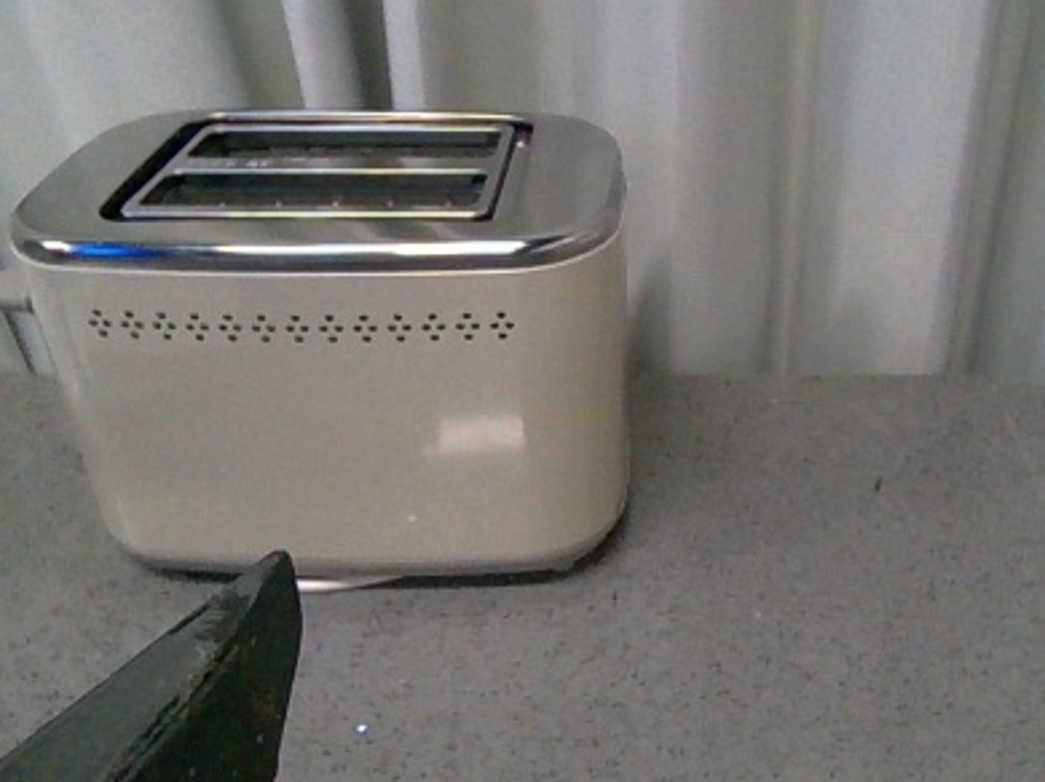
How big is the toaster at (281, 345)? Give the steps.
Actual size ≈ 23.7 cm
Endpoints: (49, 345), (622, 345)
Apparent size = 622 - 49 = 573 px
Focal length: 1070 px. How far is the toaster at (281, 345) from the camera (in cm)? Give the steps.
Depth = focal length · actual size / apparent size = 1070 · 23.7 / 573 = 44.3 cm
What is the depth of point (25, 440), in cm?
61.1
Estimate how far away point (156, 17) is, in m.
0.554
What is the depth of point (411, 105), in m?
0.594
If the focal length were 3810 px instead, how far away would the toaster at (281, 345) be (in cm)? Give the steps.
Depth = focal length · actual size / apparent size = 3810 · 23.7 / 573 = 157.6 cm
